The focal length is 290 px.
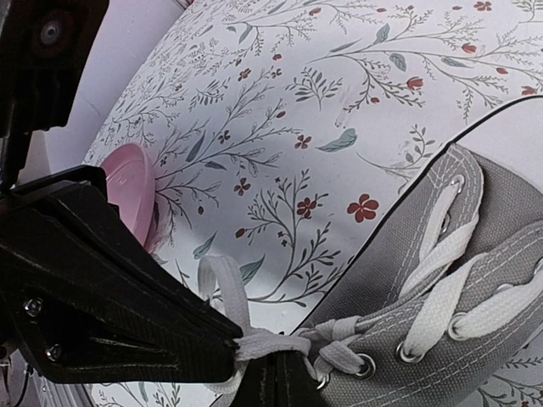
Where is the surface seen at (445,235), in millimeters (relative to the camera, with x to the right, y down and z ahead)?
(59, 11, 87)

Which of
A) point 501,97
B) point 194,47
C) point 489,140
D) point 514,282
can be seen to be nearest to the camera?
point 514,282

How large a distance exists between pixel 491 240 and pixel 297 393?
0.240ft

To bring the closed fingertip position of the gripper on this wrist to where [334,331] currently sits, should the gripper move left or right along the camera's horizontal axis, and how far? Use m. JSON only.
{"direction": "right", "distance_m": 0.019}

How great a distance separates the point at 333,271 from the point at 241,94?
0.623 ft

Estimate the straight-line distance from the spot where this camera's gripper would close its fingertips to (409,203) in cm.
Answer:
7.8

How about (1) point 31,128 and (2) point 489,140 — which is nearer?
(1) point 31,128

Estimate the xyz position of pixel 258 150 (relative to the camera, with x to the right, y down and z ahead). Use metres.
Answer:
(-0.011, -0.039, 0.217)

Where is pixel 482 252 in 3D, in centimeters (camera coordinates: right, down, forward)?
(6.6, 1.6, 7.3)

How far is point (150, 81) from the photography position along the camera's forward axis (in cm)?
44.1

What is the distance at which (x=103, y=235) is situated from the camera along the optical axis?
7.6 cm

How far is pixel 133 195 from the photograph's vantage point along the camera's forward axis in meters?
0.294

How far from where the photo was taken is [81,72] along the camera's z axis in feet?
0.233

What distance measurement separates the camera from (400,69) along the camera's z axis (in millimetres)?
174

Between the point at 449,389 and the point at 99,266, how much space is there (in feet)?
0.345

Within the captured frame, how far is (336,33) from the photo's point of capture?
0.227m

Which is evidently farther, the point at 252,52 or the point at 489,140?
the point at 252,52

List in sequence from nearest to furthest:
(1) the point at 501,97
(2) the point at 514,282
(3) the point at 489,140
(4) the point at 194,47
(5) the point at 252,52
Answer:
(2) the point at 514,282 → (3) the point at 489,140 → (1) the point at 501,97 → (5) the point at 252,52 → (4) the point at 194,47

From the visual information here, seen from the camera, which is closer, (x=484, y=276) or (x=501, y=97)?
(x=484, y=276)

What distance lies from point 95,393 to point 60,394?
0.124 meters

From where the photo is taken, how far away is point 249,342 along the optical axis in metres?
0.076

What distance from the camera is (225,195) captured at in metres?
0.217

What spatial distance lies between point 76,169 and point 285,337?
114 mm

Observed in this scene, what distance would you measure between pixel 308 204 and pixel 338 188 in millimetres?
21

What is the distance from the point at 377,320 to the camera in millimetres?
80

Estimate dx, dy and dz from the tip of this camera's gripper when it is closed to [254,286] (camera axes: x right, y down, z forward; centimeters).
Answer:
(-1.2, -0.1, 7.8)

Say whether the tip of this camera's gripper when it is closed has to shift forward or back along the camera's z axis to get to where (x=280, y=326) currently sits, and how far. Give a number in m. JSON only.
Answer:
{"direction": "forward", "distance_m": 0.058}
